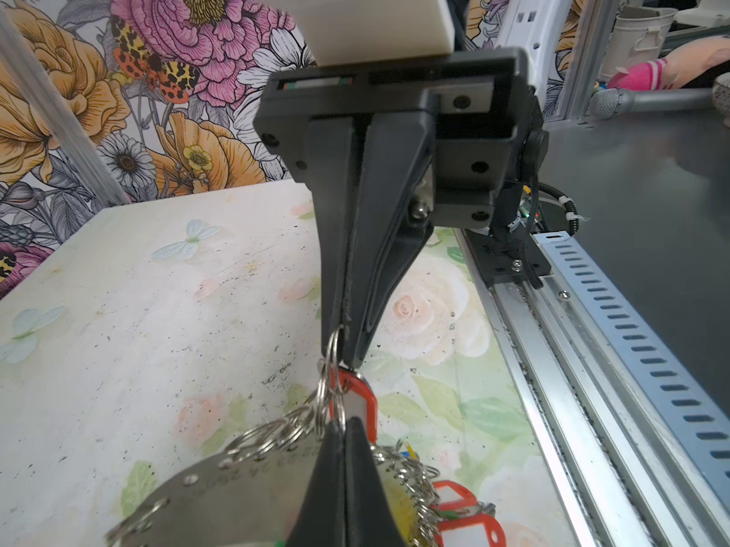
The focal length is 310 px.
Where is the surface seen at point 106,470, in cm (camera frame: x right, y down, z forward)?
(-22.4, 15.9, 25.7)

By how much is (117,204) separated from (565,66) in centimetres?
100.2

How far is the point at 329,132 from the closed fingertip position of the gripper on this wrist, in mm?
95

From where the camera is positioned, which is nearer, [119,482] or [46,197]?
[119,482]

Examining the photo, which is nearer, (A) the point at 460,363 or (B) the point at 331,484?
(B) the point at 331,484

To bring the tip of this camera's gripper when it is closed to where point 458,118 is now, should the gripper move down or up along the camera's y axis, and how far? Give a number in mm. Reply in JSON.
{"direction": "up", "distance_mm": 103}

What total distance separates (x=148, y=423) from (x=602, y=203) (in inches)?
22.80

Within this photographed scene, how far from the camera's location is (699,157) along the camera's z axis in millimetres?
463

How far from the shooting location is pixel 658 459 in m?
0.23

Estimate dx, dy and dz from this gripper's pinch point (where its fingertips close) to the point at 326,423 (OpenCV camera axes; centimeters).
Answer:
(-0.6, -0.3, 0.3)

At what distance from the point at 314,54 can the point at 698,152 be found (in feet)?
2.04

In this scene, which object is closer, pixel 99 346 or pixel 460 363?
pixel 460 363

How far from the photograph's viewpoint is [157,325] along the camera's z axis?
371 millimetres

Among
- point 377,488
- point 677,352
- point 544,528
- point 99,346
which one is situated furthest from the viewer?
point 99,346

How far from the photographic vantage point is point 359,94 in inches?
4.29

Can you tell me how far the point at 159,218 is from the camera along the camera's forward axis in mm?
569

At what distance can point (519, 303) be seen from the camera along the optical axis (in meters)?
0.33

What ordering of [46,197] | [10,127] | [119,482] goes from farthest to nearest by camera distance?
1. [46,197]
2. [10,127]
3. [119,482]

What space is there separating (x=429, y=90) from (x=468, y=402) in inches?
9.17

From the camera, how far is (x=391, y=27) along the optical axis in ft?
0.34

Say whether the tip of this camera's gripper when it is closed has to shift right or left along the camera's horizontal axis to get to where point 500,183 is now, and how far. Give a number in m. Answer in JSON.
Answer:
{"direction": "right", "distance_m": 0.064}

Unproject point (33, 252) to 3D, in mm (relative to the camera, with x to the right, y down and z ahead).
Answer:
(-628, -37, 541)

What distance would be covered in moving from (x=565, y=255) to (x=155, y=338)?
1.605 ft

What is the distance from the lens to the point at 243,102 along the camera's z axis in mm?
597

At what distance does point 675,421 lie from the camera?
0.24 metres

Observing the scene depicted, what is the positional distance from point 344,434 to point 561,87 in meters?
0.73

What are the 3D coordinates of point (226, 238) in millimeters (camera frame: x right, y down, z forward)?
(-228, -54, 490)
